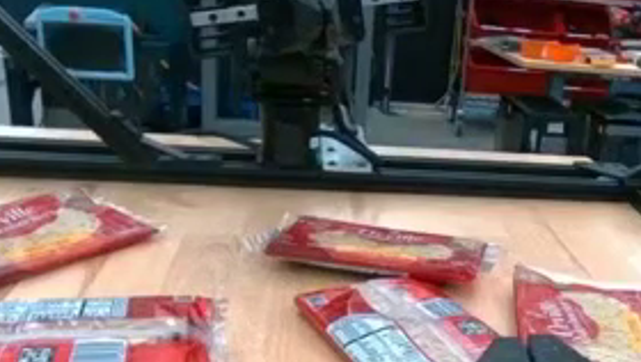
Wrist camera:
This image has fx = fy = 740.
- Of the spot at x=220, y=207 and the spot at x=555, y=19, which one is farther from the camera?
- the spot at x=555, y=19
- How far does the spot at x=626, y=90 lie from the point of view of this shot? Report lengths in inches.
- approximately 121 inches
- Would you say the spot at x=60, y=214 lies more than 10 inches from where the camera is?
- yes
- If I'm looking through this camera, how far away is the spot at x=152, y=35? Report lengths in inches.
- approximately 103 inches
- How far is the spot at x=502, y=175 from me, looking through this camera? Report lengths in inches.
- approximately 31 inches
